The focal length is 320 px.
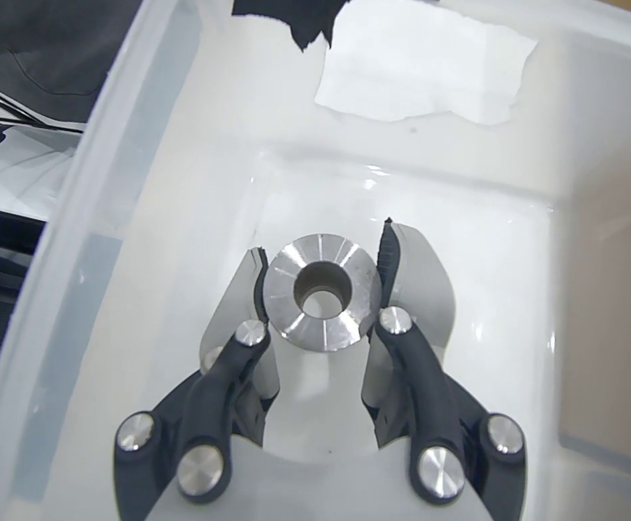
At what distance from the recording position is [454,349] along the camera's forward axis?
0.16 m

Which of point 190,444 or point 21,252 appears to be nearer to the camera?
point 190,444

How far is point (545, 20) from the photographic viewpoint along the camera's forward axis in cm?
8.4

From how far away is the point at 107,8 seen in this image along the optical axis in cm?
26.5

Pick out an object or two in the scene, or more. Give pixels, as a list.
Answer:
- clear plastic bin (117, 110)
- silver metal bushing (322, 293)

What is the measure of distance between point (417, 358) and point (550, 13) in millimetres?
107

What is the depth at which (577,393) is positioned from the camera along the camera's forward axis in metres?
0.14

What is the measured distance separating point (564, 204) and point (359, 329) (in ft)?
0.49

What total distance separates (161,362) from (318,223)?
0.332 feet

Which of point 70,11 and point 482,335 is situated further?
point 70,11

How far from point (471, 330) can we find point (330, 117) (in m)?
0.13

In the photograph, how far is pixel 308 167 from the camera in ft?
0.58

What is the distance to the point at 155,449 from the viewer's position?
6.9cm

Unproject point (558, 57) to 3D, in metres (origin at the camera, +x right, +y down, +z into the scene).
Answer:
(0.079, -0.067, 0.093)

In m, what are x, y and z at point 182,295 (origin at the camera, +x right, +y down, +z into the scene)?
(-0.066, 0.017, 0.162)

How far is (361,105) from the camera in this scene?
0.14 meters

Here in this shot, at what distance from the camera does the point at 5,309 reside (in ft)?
1.47

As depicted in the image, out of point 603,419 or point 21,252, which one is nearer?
point 603,419
